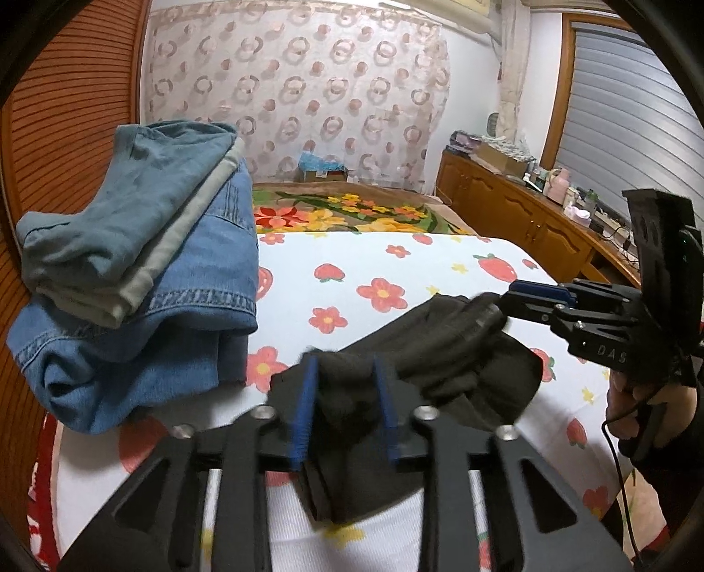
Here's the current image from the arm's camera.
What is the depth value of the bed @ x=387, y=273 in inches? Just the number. 13.3
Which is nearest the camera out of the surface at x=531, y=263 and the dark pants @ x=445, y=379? dark pants @ x=445, y=379
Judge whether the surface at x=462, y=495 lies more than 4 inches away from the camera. no
